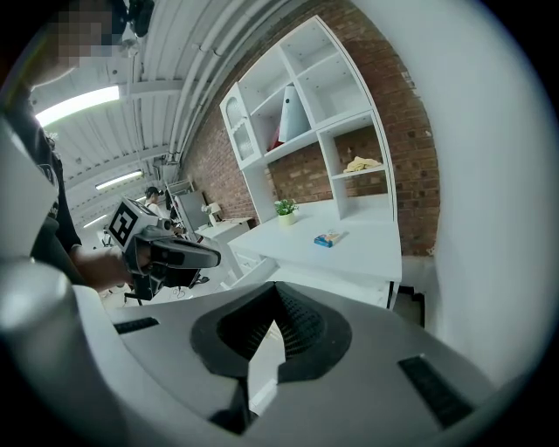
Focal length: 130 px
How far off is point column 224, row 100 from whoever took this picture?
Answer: 86.6cm
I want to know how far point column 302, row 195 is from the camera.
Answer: 115.8cm
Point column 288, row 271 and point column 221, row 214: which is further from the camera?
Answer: point column 221, row 214
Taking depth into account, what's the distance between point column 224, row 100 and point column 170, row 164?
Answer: 316.3cm
